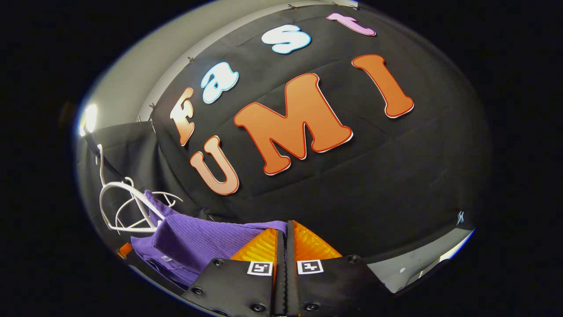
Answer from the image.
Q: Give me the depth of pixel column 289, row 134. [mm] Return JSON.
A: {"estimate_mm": 522}
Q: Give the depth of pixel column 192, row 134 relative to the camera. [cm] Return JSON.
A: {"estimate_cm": 67.2}
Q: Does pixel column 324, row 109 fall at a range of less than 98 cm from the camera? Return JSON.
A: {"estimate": true}
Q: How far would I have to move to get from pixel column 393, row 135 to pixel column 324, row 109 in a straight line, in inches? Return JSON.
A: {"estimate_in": 11.4}
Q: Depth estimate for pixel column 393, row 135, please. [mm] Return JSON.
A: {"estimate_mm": 396}
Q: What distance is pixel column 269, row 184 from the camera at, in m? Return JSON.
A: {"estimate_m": 0.611}
